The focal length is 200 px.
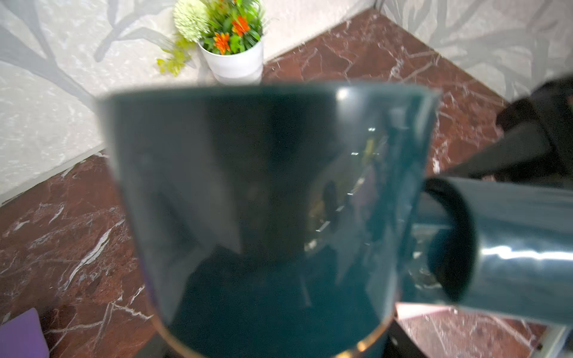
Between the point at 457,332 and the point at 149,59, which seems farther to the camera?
the point at 149,59

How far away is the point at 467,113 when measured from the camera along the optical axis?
465mm

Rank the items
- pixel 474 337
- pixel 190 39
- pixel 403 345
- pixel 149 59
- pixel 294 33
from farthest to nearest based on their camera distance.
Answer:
pixel 294 33 > pixel 149 59 > pixel 190 39 > pixel 474 337 > pixel 403 345

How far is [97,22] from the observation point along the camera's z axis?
0.316 m

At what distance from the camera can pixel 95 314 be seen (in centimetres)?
30.7

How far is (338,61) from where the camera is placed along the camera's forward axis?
1.733 feet

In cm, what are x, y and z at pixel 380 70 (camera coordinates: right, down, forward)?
(24.5, -26.0, 51.8)

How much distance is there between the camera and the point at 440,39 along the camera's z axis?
573 mm

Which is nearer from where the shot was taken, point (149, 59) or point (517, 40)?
point (149, 59)

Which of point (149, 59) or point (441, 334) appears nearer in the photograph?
point (441, 334)

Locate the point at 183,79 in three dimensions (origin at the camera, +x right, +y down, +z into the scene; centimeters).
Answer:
(-23.1, -21.0, 45.4)

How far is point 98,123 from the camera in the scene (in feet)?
1.360

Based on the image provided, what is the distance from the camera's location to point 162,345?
6.3cm

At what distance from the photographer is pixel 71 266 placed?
13.10 inches

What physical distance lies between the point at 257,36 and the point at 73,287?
0.500 metres

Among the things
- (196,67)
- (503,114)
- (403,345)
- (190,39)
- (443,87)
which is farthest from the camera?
(443,87)

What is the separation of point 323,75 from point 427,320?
1.658ft

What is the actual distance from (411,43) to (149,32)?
2.101 ft

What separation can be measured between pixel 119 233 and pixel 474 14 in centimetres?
90.6

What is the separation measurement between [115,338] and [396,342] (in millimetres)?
408

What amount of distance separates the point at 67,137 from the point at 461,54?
96.2 centimetres

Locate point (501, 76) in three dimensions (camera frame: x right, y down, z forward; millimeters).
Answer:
(551, -244, 511)

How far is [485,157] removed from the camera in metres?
0.134
